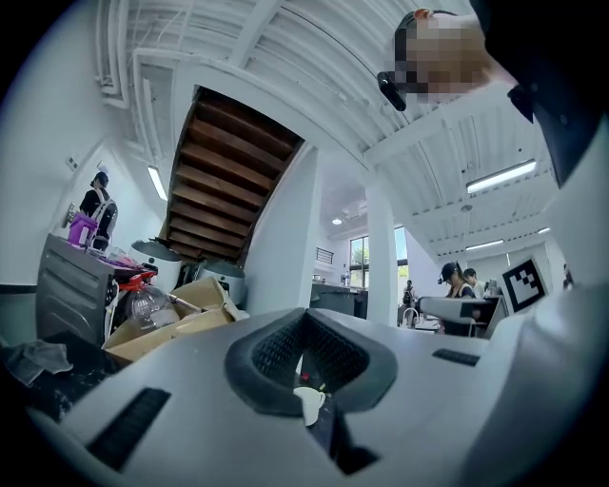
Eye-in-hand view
what depth is the spot at (435, 226) at
Answer in feet. Roughly is fine.
Answer:
Close to 9 ft.
what depth is the spot at (266, 226) at
Answer in feet. Roughly is fine.
Answer:
Close to 6 ft.
what depth is the spot at (241, 203) at
Answer in feet. Roughly is fine.
Answer:
Close to 6 ft.
what depth is the spot at (233, 252) at
Answer in feet. Roughly is fine.
Answer:
Close to 8 ft.
what depth is the spot at (353, 246) at
Answer in feet. Roughly is fine.
Answer:
Close to 22 ft.
what depth is the spot at (258, 158) at
Answer in feet. Roughly is fine.
Answer:
Close to 5 ft.
I want to know how far the spot at (258, 158) is from the spot at (233, 252). Answer in feet. Roughly is fine.
Answer:
5 ft
